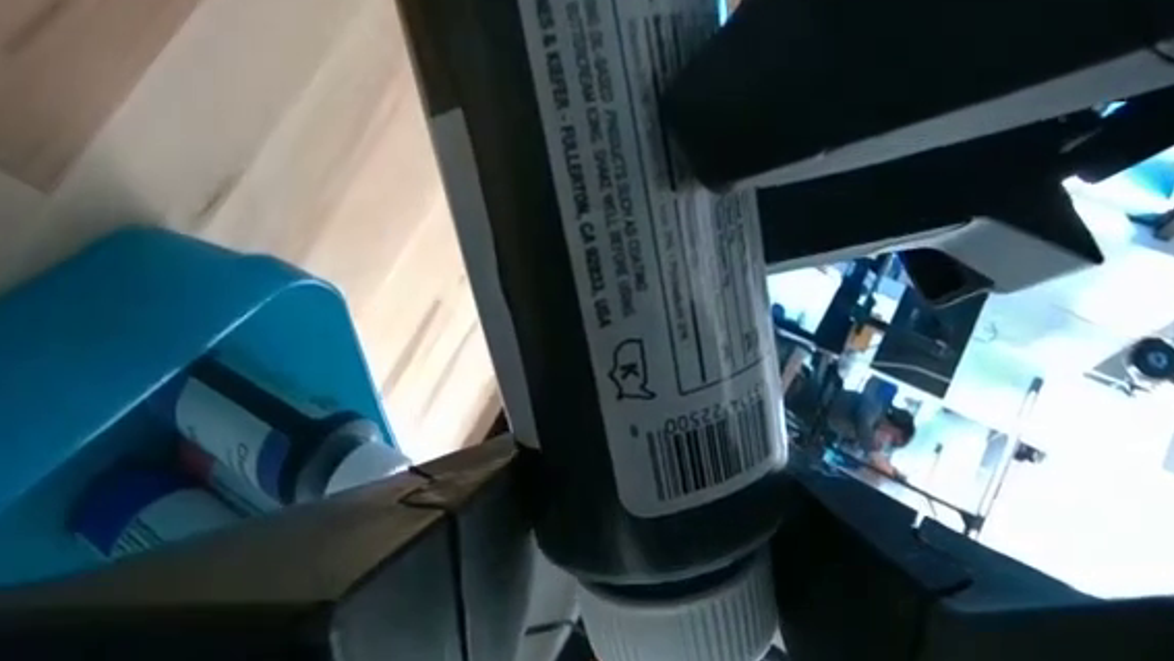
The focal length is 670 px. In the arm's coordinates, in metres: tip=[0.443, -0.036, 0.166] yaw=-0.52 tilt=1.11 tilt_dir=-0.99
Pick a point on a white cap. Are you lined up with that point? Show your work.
White cap: at (686, 643)
Going straight down, the gripper lands at: (37, 179)
Error right in the picture ≈ -0.027 m (measured parallel to the ground, though from here the point appears right of the landing spot)
Error up in the picture ≈ 0.004 m
Picture right, in the arm's axes = (cos(yaw), sin(yaw)) = (cos(-0.52), sin(-0.52)) = (0.868, -0.497)
Picture up, in the arm's axes = (-sin(yaw), cos(yaw)) = (0.497, 0.868)
Move = error right × picture right + error up × picture up = -0.027 × (0.868, -0.497) + 0.004 × (0.497, 0.868) = (-0.021, 0.017) m
Target = tip + move = (0.443, -0.036) + (-0.021, 0.017) = (0.422, -0.019) m
Distance to move = √((-0.021)² + 0.017²) = 0.027 m
Lined up (within 0.02 m)? 0.027 ≥ 0.02, so no
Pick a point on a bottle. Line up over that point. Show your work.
Bottle: at (143, 508)
Going straight down, the gripper lands at: (37, 179)
Error right in the picture ≈ -0.034 m (measured parallel to the ground, though from here the point appears right of the landing spot)
Error up in the picture ≈ -0.088 m
Picture right, in the arm's axes = (cos(yaw), sin(yaw)) = (cos(-0.52), sin(-0.52)) = (0.868, -0.497)
Picture up, in the arm's axes = (-sin(yaw), cos(yaw)) = (0.497, 0.868)
Move = error right × picture right + error up × picture up = -0.034 × (0.868, -0.497) + (-0.088) × (0.497, 0.868) = (-0.073, -0.059) m
Target = tip + move = (0.443, -0.036) + (-0.073, -0.059) = (0.370, -0.095) m
Distance to move = √((-0.073)² + (-0.059)²) = 0.094 m
Lined up before moving (within 0.02 m)? 0.094 ≥ 0.02, so no
